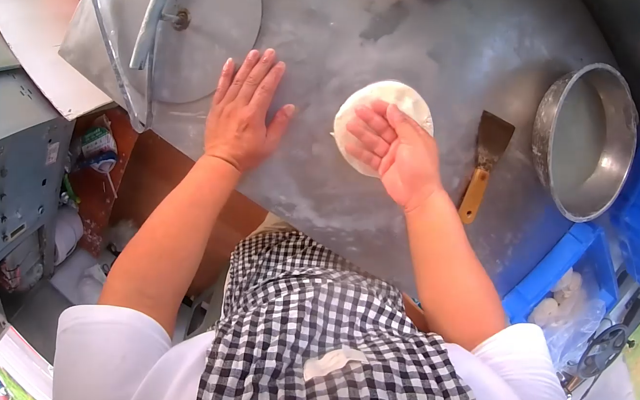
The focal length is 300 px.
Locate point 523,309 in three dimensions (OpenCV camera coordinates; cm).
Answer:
(42.1, 23.4, 48.8)

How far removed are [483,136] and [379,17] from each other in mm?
245

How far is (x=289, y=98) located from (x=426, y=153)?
7.94 inches

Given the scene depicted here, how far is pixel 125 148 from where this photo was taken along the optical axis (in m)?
1.018

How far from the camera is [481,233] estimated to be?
51.5cm

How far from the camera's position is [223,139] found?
1.253ft

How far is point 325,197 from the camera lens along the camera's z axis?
1.527ft

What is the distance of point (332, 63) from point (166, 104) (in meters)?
0.260

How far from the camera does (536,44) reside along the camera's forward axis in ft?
1.156

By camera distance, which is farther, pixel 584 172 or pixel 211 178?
pixel 584 172

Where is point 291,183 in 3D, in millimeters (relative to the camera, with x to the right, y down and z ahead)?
(-43, -25, 458)

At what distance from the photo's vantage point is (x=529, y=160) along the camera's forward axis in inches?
17.21

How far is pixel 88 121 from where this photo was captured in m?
0.877

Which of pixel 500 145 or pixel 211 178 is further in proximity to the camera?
pixel 500 145

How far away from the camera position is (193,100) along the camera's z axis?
15.70 inches

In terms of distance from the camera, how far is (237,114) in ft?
1.210

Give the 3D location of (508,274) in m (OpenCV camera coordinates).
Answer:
(0.409, 0.165, 0.544)

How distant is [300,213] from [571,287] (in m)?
0.714

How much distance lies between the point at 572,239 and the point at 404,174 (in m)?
0.472

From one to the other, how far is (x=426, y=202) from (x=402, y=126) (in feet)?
0.336
